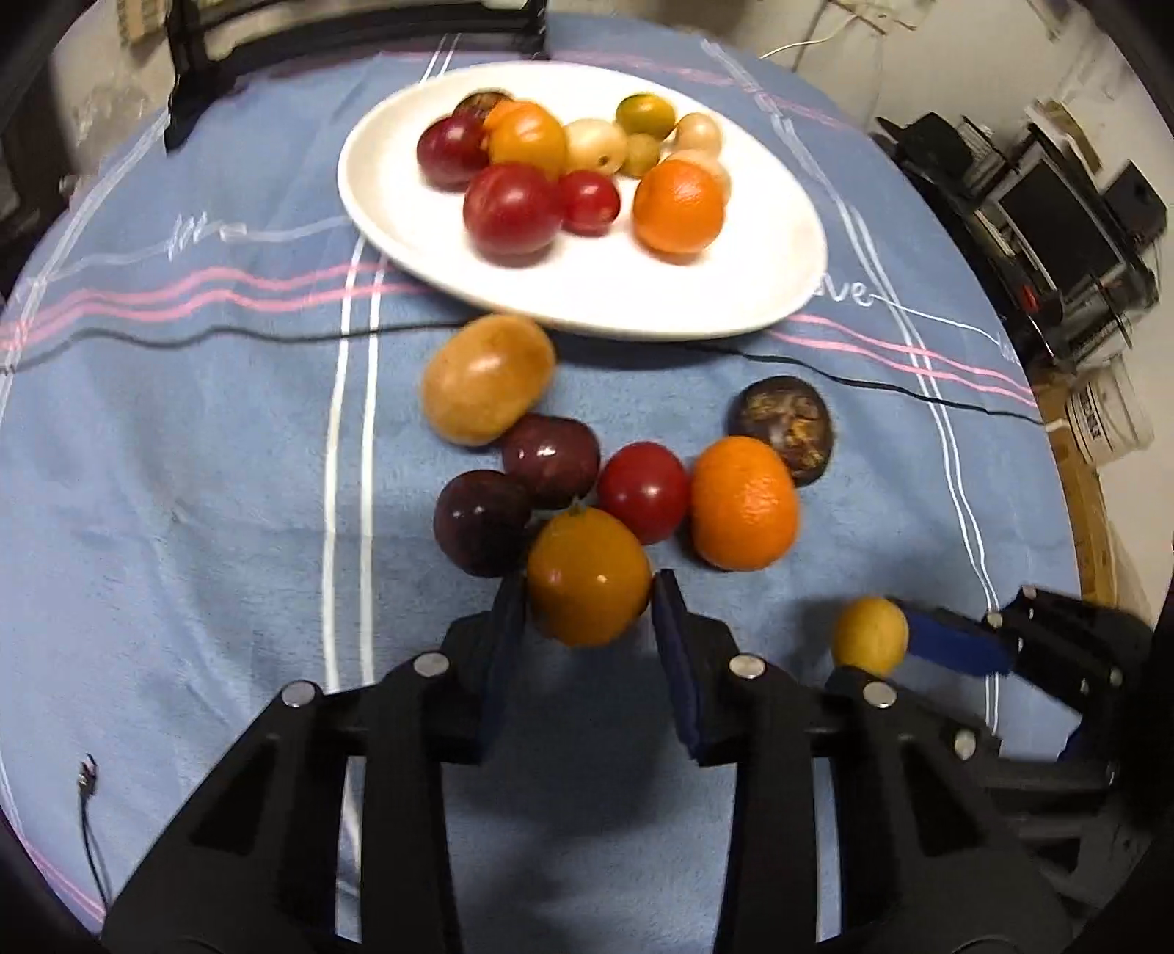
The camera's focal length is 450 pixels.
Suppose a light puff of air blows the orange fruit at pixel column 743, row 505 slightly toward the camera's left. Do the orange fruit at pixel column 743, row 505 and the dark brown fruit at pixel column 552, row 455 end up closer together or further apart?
closer together

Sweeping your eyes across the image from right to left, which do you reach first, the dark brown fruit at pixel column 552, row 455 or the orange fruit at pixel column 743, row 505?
the orange fruit

